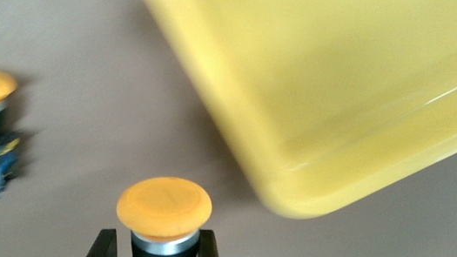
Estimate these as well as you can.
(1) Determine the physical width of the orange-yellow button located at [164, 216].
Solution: Width-wise, the orange-yellow button located at [164, 216] comes in at 4.0 cm.
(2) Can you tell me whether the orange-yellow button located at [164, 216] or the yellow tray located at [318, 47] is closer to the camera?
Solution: Looking at the orange-yellow button located at [164, 216] and the yellow tray located at [318, 47], what sits nearer the lens is the orange-yellow button.
